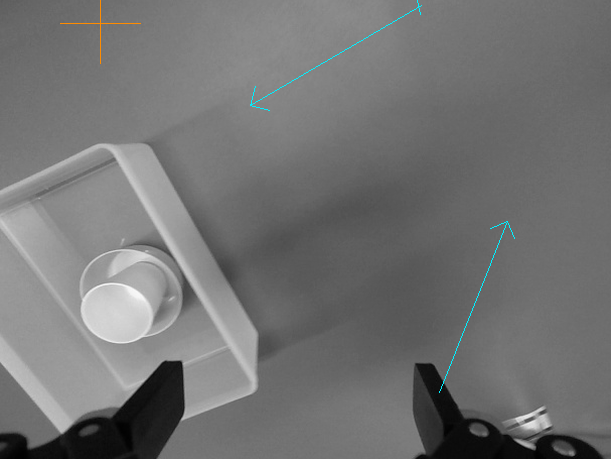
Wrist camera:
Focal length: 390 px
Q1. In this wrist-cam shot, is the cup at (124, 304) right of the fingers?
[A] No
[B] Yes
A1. [A] No

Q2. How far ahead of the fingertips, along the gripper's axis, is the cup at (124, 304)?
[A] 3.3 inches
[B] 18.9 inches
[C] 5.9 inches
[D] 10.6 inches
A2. [D] 10.6 inches

